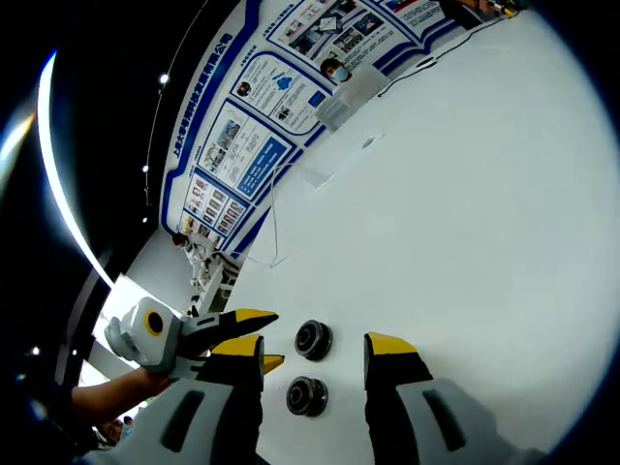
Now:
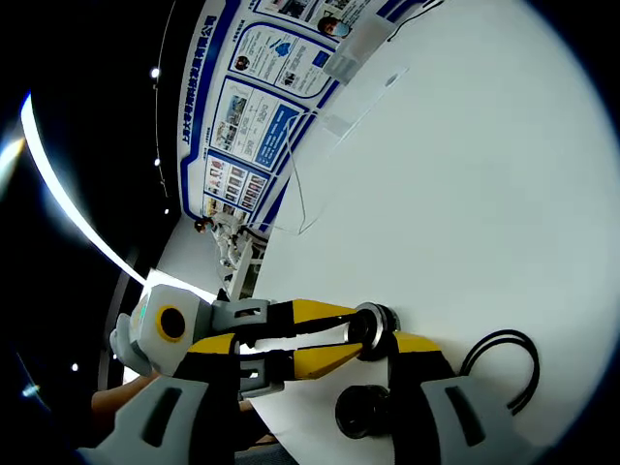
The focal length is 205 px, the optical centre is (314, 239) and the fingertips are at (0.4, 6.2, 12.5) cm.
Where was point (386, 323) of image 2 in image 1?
[323, 334]
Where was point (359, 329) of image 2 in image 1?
[304, 337]
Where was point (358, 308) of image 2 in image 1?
[306, 323]
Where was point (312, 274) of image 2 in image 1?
[278, 302]
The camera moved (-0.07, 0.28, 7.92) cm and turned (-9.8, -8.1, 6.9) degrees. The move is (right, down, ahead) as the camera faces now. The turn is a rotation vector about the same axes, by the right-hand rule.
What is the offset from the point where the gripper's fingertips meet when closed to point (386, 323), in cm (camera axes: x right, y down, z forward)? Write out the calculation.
Same point in image 1: (323, 334)
Lens distortion: small
Corrected for the turn = (323, 334) rotated by (9.8, 8.1, -6.9) degrees = (360, 292)
Parallax in y = 292 - 323 = -31 px
Pixels from centre = 292 - 239 = 53 px
Depth = (focal length * move down - pixels from centre * move ahead) / parallax = (205 * 0.28 - 53 * 7.92) / (-31) = (57.4 - 419.76) / (-31) = -362.36 / (-31) = 11.7 cm
Right of the camera ~ 4.6 cm
Down from the camera ~ 5.3 cm
Offset = (right, down, depth) - fingertips = (4.6, 5.3, 11.7) - (0.4, 6.2, 12.5) = (4.2, -0.9, -0.8) cm
Between the fingers? maybe
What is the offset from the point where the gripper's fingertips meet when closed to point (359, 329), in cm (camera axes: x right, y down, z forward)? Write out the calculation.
Same point in image 1: (304, 337)
Lens distortion: too large to triangulate
Depth by eye ~ 13.4 cm
Right of the camera ~ 3.3 cm
Down from the camera ~ 6.4 cm
Offset = (right, down, depth) - fingertips = (3.3, 6.4, 13.4) - (0.4, 6.2, 12.5) = (2.9, 0.2, 0.9) cm
Between the fingers? maybe
